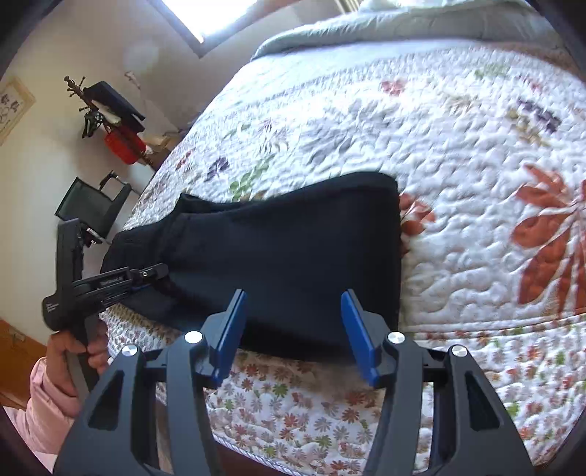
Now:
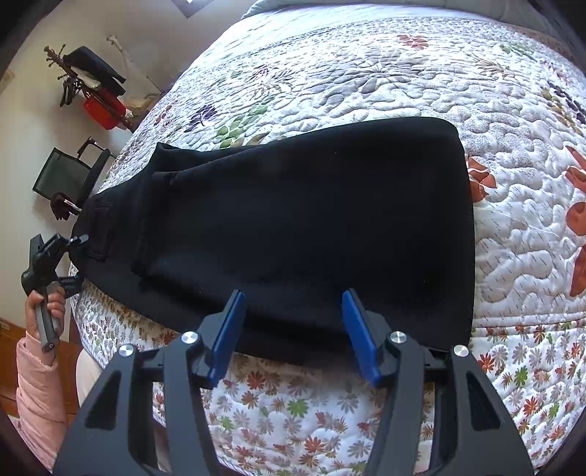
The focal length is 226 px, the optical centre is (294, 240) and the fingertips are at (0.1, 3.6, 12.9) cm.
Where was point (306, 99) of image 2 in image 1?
[298, 158]
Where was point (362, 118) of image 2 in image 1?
[336, 174]
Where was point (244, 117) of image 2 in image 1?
[251, 173]
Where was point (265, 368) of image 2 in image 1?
[258, 361]
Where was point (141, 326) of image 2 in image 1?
[168, 336]
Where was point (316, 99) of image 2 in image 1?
[305, 158]
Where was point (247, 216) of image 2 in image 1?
[250, 254]
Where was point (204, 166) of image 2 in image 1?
[219, 214]
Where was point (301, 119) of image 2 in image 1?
[292, 177]
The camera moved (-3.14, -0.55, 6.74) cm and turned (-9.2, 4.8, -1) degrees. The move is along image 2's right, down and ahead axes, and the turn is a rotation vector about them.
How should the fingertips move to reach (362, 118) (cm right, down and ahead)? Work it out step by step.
Same point in image 1: (336, 174)
Lens distortion: too large to triangulate
Estimated depth: about 17.7 cm
Right of the camera: about 6.2 cm
Down from the camera: about -11.1 cm
Offset = (right, down, depth) - fingertips = (6.2, -11.1, 17.7) - (0.1, 3.6, 12.9) = (6.1, -14.7, 4.8) cm
Would the fingertips close on that exact spot? no
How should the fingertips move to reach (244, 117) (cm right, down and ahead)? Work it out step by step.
Same point in image 1: (251, 173)
Lens distortion: too large to triangulate
Estimated depth: about 25.9 cm
Right of the camera: about -6.6 cm
Down from the camera: about -16.1 cm
Offset = (right, down, depth) - fingertips = (-6.6, -16.1, 25.9) - (0.1, 3.6, 12.9) = (-6.7, -19.7, 13.0) cm
Would the fingertips close on that exact spot? no
